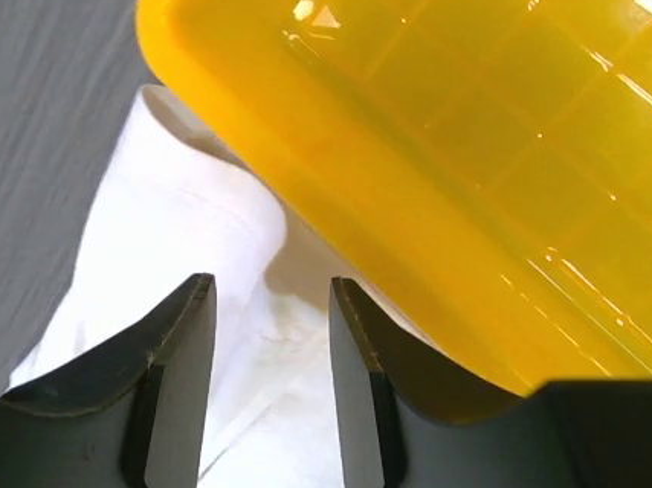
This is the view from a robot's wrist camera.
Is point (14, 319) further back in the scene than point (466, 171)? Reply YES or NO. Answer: YES
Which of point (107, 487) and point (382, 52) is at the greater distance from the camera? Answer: point (382, 52)
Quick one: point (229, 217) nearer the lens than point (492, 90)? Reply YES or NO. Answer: NO
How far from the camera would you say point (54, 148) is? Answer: 0.261 metres
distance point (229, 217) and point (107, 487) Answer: 0.172 metres
